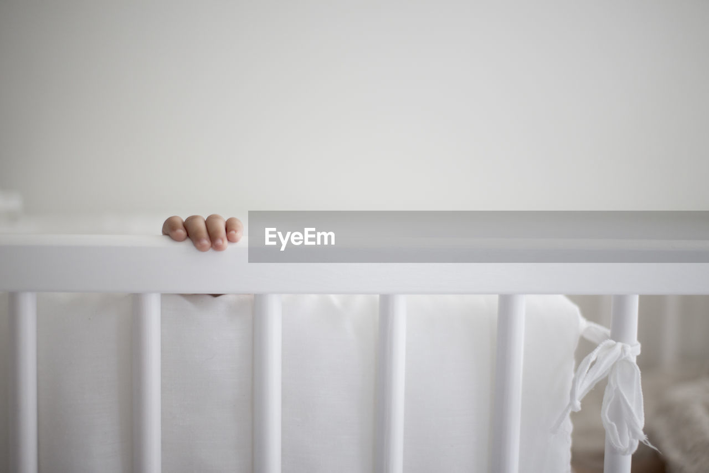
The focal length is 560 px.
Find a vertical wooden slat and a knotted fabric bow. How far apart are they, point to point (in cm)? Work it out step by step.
Vertical wooden slat: at (267, 384), depth: about 34.2 cm
Knotted fabric bow: at (616, 391), depth: about 35.6 cm
Offset in the image plane: about 22.0 cm
Depth offset = 35.6 - 34.2 = 1.4 cm
Total distance = sqrt(offset in the image plane^2 + depth offset^2) = sqrt(22.0^2 + 1.4^2) = 22.0 cm
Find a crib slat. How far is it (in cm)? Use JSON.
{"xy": [390, 385], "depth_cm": 34.4}
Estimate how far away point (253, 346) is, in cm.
34.9
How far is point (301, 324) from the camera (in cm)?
35.9
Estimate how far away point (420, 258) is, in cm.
34.0
